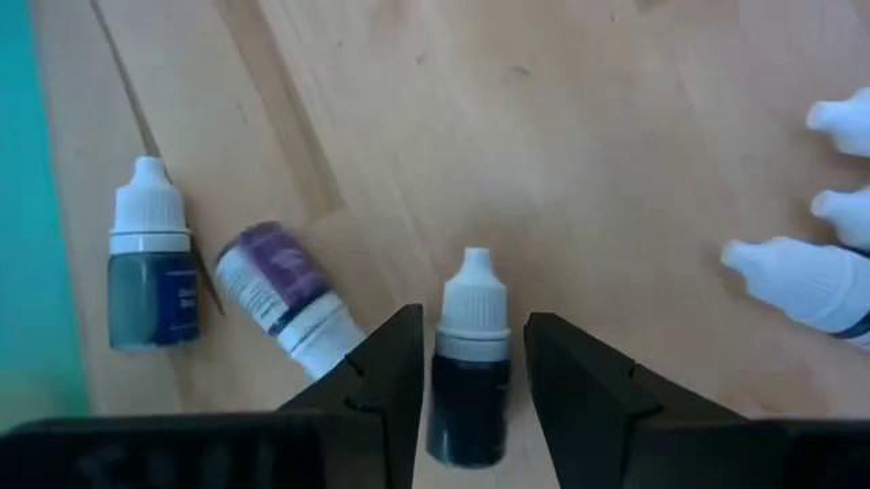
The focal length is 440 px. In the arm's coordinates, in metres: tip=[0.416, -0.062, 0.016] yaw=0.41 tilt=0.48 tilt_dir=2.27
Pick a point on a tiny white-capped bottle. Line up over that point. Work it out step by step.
Tiny white-capped bottle: at (838, 117)
Where the gripper would land: (479, 325)
Offset right in the picture ≈ 0.078 m
Offset up in the picture ≈ 0.045 m
Picture right, in the arm's axes = (cos(yaw), sin(yaw)) = (cos(0.41), sin(0.41)) = (0.917, 0.399)
Picture up, in the arm's axes = (-sin(yaw), cos(yaw)) = (-0.399, 0.917)
Move = offset right × picture right + offset up × picture up = 0.078 × (0.917, 0.399) + 0.045 × (-0.399, 0.917) = (0.054, 0.072) m
Target = tip + move = (0.416, -0.062) + (0.054, 0.072) = (0.470, 0.010) m
Length of the move = √(0.054² + 0.072²) = 0.090 m
Lined up already (within 0.02 m)? 0.090 ≥ 0.02, so no
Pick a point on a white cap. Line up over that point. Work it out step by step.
White cap: at (808, 277)
Where the gripper would land: (479, 325)
Offset right in the picture ≈ 0.069 m
Offset up in the picture ≈ 0.010 m
Picture right, in the arm's axes = (cos(yaw), sin(yaw)) = (cos(0.41), sin(0.41)) = (0.917, 0.399)
Picture up, in the arm's axes = (-sin(yaw), cos(yaw)) = (-0.399, 0.917)
Move = offset right × picture right + offset up × picture up = 0.069 × (0.917, 0.399) + 0.010 × (-0.399, 0.917) = (0.059, 0.037) m
Target = tip + move = (0.416, -0.062) + (0.059, 0.037) = (0.475, -0.025) m
Length of the move = √(0.059² + 0.037²) = 0.070 m
Lined up already (within 0.02 m)? 0.070 ≥ 0.02, so no
